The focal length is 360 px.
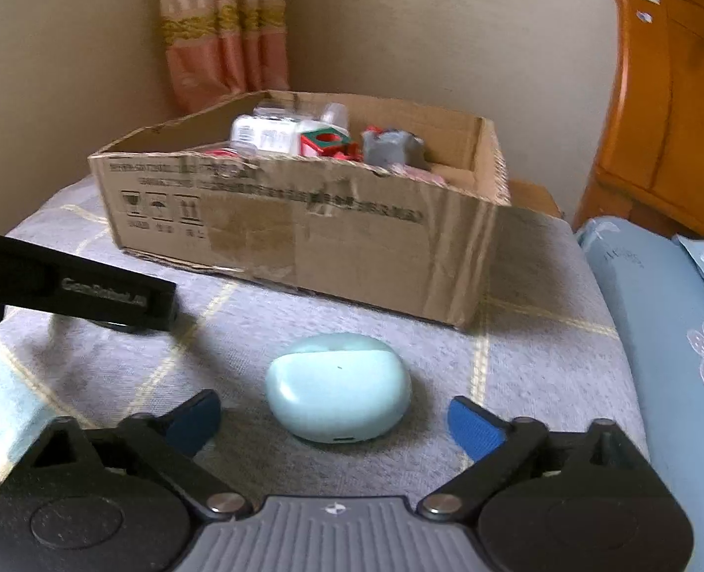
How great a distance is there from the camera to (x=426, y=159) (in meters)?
0.37

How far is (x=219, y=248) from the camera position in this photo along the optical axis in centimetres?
20.3

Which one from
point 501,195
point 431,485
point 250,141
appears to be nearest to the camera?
point 431,485

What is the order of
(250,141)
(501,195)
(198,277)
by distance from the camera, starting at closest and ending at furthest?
(501,195) < (198,277) < (250,141)

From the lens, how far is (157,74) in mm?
592

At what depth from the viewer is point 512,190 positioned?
36.2 cm

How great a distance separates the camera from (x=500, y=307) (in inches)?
8.27

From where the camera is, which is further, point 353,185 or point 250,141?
point 250,141

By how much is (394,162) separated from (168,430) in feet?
0.77

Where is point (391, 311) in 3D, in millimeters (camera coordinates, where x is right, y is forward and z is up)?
(22, 199, -14)

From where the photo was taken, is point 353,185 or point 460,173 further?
point 460,173

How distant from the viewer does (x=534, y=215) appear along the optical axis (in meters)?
0.32

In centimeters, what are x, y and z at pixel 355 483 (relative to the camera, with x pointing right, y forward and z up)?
(0.2, 12.5, -7.4)

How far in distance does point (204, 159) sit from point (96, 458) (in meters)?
0.15

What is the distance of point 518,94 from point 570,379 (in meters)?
0.77

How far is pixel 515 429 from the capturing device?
0.288ft

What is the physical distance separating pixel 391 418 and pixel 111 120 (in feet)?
2.37

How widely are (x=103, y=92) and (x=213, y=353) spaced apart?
641mm

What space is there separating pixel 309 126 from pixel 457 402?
22.4cm

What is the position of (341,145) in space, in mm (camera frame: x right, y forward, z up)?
(-6, 223, 90)

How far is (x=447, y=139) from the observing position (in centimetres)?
35.4

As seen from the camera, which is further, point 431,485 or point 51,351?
point 51,351

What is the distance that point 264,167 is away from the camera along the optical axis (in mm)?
163
